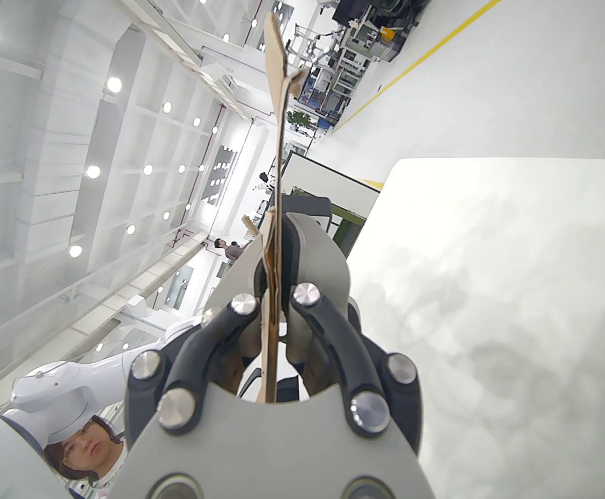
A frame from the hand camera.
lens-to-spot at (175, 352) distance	8 cm.
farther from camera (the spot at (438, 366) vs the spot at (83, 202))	The spot at (83, 202).
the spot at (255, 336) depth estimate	9 cm.
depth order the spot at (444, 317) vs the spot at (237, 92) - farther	The spot at (237, 92).
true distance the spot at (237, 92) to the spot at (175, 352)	652 cm.
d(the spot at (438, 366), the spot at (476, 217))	18 cm.
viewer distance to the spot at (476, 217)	30 cm.
